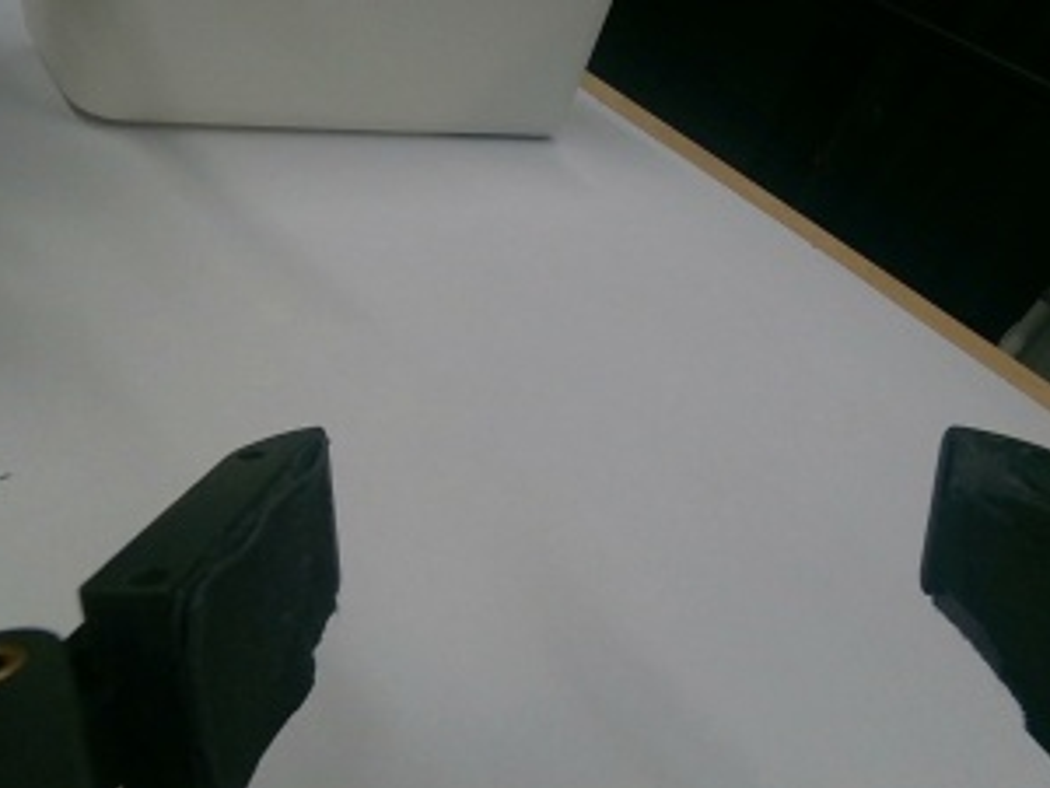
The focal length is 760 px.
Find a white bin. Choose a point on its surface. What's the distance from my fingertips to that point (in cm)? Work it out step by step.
Where the fingertips would meet: pixel (621, 478), depth ≈ 11.2 cm
White bin: pixel (313, 61), depth ≈ 34.4 cm
Forward = object depth - fingertip depth = 34.4 - 11.2 = 23.2 cm
Right of the fingertips ≈ -12.1 cm
Down from the fingertips ≈ -17.3 cm
Distance = √(forward² + right² + down²) = √(23.2² + (-12.1)² + (-17.3)²) = 31.4 cm
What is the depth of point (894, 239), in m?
2.012
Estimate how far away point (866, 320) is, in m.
0.423
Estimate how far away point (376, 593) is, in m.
0.193
